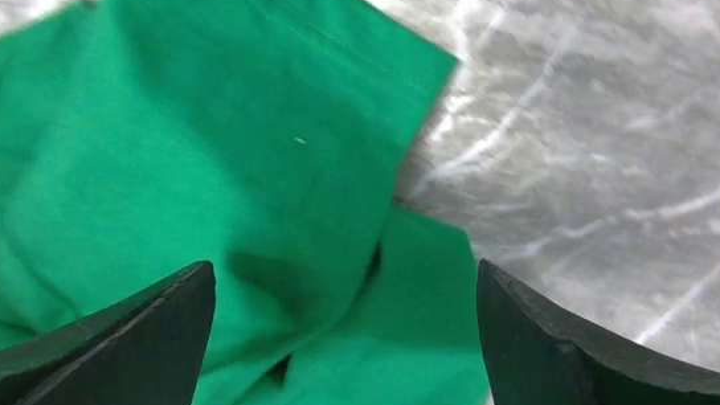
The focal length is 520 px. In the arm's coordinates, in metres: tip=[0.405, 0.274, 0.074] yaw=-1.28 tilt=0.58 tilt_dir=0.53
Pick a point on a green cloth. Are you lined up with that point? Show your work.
Green cloth: at (225, 114)
Going straight down, the gripper lands at: (354, 250)
Offset right in the image ≈ -0.039 m
Offset up in the image ≈ 0.043 m
Image right, in the arm's axes = (cos(yaw), sin(yaw)) = (cos(-1.28), sin(-1.28)) = (0.287, -0.958)
Image up, in the arm's axes = (-sin(yaw), cos(yaw)) = (0.958, 0.287)
Move = offset right · image right + offset up · image up = -0.039 · (0.287, -0.958) + 0.043 · (0.958, 0.287) = (0.030, 0.050) m
Goal = tip + move = (0.405, 0.274) + (0.030, 0.050) = (0.435, 0.324) m
Distance to move = √(0.030² + 0.050²) = 0.058 m
Lined up (within 0.02 m)? 0.058 ≥ 0.02, so no
